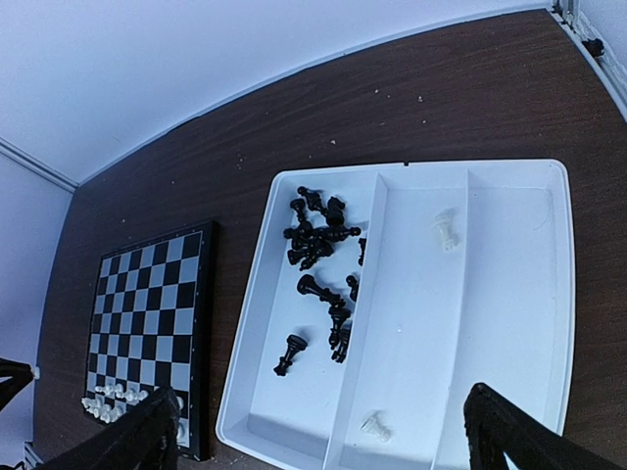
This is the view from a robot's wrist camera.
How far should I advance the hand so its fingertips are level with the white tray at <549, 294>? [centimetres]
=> 12 cm
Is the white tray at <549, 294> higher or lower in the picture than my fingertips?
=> higher
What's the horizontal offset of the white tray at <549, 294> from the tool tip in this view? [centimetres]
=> right by 18 cm
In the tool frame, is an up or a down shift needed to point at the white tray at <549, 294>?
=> down
